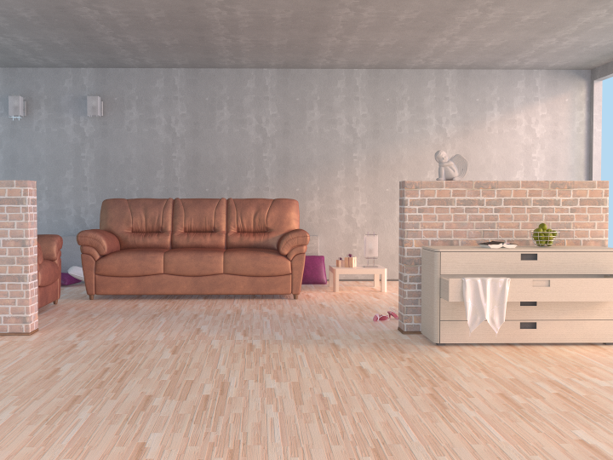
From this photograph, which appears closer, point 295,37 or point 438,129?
point 295,37

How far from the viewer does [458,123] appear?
8.90 meters

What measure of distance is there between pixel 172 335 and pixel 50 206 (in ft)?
13.7

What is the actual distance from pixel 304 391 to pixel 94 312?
313 centimetres

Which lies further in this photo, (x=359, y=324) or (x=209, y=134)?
(x=209, y=134)

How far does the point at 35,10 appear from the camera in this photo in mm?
6060

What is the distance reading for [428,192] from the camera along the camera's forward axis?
5216 millimetres

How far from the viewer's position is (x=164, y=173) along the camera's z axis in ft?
28.6

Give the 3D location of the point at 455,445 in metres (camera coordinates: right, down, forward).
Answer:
(0.55, 0.80, 2.81)

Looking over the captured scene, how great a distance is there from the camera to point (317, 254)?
8.67 meters

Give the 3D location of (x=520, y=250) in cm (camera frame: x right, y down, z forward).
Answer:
(134, 13, 480)

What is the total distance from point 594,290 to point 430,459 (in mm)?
2399

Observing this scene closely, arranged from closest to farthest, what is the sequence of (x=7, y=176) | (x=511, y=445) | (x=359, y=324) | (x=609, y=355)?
(x=511, y=445) → (x=609, y=355) → (x=359, y=324) → (x=7, y=176)

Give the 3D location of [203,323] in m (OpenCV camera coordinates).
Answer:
(-0.77, 0.70, 5.65)

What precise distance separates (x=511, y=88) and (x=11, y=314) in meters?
6.27

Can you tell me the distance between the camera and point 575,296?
15.2ft

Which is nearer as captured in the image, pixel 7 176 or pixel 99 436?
pixel 99 436

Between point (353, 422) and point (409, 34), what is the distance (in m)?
4.79

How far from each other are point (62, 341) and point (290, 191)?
4343mm

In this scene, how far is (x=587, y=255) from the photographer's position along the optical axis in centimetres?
483

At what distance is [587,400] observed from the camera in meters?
3.49

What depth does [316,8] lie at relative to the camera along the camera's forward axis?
20.0 ft

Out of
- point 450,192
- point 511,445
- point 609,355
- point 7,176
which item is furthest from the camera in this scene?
point 7,176
